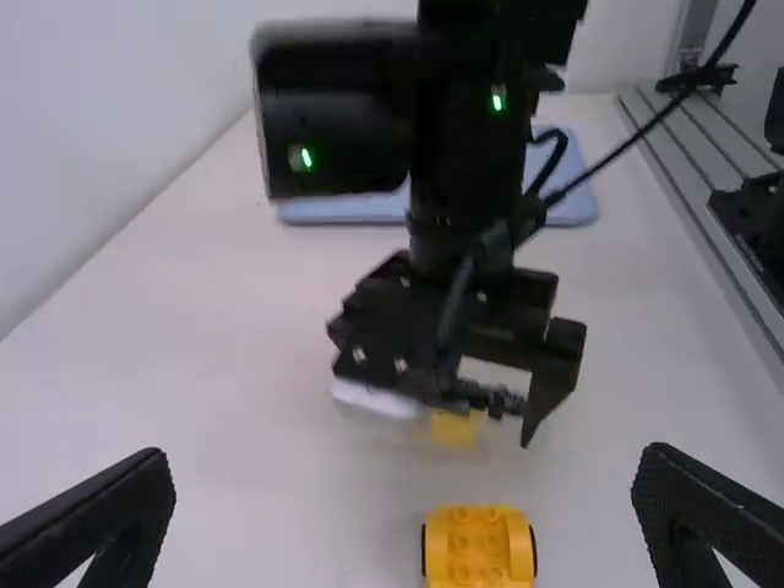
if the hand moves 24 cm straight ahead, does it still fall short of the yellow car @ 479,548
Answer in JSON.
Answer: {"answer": false}
